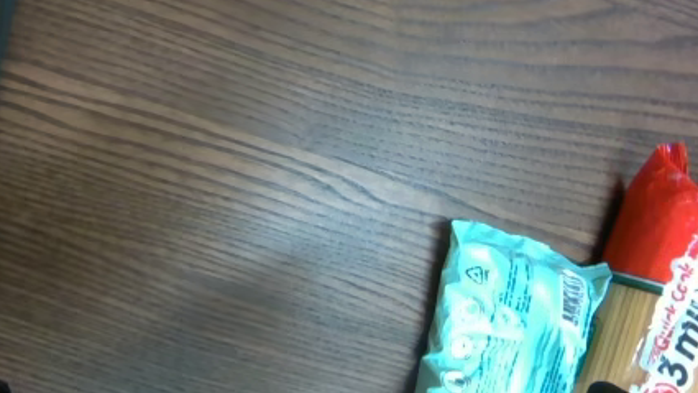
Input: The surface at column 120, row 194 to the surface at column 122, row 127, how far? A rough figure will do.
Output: 32 millimetres
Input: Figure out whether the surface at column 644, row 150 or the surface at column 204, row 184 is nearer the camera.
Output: the surface at column 204, row 184
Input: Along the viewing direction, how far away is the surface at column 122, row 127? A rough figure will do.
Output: 248 millimetres
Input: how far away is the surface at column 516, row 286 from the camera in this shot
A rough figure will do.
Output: 260 millimetres
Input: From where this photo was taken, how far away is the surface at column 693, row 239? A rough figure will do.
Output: 270 millimetres
